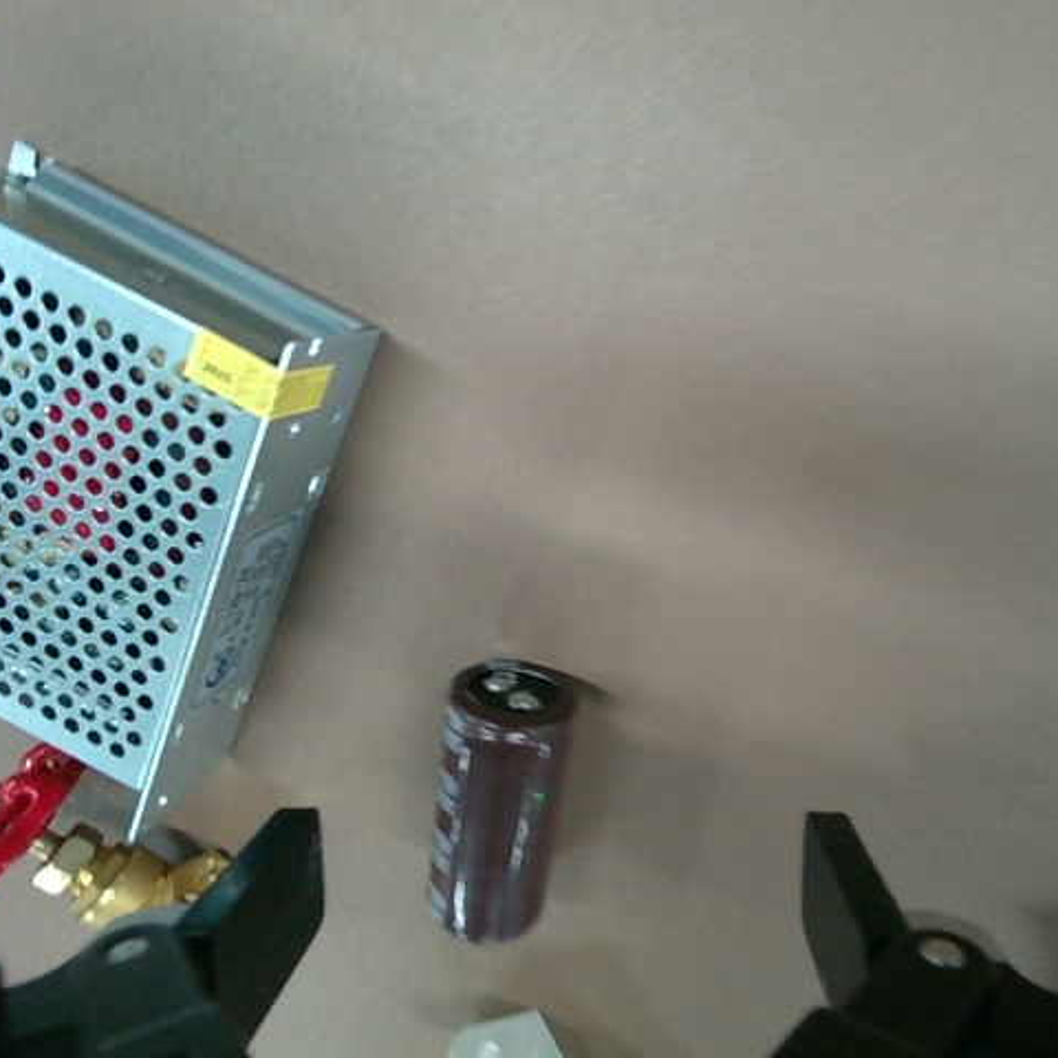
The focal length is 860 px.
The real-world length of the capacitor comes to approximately 68 mm.
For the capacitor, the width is 28 mm.
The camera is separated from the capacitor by 194 mm.
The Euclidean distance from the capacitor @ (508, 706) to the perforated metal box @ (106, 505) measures 95 mm.
